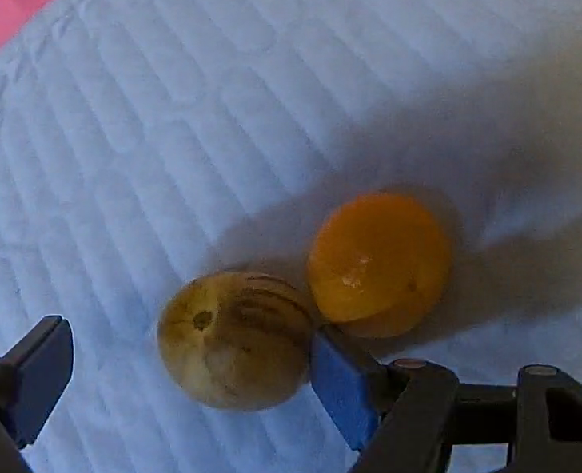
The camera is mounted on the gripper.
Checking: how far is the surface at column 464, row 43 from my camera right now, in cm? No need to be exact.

19cm

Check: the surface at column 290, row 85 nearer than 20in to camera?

yes

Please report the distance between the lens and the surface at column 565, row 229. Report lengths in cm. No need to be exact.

17cm

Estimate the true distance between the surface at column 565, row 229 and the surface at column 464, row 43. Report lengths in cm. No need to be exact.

7cm

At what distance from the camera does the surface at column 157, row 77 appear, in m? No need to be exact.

0.23m

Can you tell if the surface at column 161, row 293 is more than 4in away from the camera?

yes

